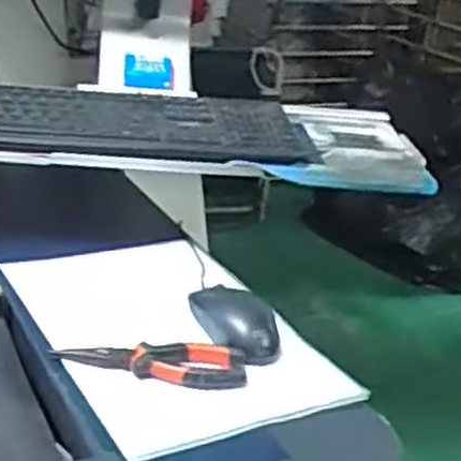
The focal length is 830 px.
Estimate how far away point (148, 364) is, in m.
0.666
